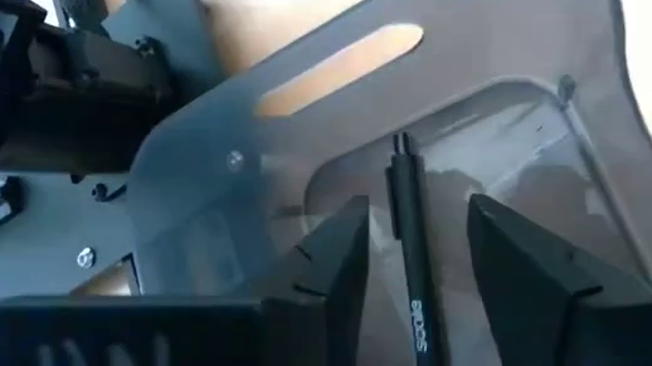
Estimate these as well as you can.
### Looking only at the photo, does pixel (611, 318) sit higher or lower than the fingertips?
Pixel (611, 318) is lower in the photo.

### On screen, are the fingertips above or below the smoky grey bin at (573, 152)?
In the photo, the fingertips are below the smoky grey bin at (573, 152).

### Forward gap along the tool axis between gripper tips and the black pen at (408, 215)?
Approximately 42 mm.

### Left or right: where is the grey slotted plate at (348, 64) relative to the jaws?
Left, that's it.

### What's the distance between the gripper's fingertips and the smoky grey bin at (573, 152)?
78 mm away.

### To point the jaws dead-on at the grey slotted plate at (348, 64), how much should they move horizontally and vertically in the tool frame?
Move 23 mm left and 26 mm up.

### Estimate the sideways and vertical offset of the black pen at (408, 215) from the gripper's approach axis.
You'd move 3 mm right and 25 mm down.

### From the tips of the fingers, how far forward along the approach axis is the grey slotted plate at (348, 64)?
Something like 89 mm.

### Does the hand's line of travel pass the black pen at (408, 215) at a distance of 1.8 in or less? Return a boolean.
true

